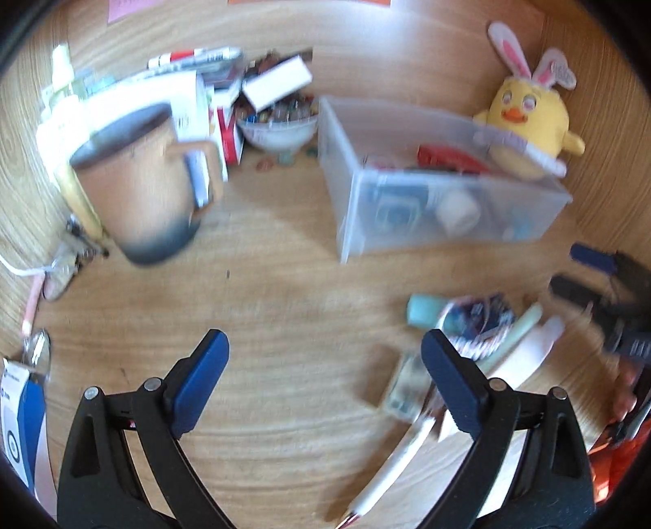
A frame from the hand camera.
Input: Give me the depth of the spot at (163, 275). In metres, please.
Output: 0.176 m
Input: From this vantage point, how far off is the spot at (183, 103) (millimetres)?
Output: 147 mm
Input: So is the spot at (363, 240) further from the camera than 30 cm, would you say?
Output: nope
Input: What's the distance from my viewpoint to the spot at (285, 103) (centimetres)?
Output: 24.6 cm
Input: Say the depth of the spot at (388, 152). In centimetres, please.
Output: 28.4 cm
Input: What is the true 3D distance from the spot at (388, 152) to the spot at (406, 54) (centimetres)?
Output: 17.3 cm
